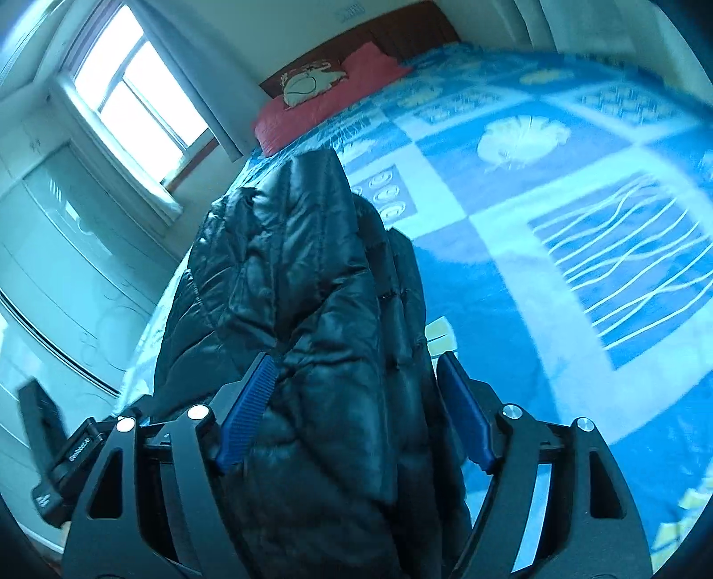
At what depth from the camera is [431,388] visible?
11.3cm

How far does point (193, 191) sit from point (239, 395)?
2.28 meters

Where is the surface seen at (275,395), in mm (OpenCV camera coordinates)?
(-35, 46, 107)

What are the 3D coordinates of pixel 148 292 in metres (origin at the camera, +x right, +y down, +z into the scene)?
(-1.817, 0.040, 1.875)

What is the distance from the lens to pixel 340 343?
0.345ft

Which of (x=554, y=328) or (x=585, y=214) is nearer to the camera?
(x=554, y=328)

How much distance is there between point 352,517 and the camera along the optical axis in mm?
66

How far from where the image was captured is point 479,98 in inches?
15.93

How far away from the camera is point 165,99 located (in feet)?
4.33

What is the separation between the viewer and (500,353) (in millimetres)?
156

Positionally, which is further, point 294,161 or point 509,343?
point 294,161

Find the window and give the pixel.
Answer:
[129,93]

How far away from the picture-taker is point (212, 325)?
158mm

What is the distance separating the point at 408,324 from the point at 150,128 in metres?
2.52

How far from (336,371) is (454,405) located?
1.77 inches

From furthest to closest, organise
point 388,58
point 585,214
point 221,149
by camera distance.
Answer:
point 221,149 → point 388,58 → point 585,214

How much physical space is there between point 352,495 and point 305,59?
1798 mm

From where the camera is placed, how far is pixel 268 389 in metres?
0.10
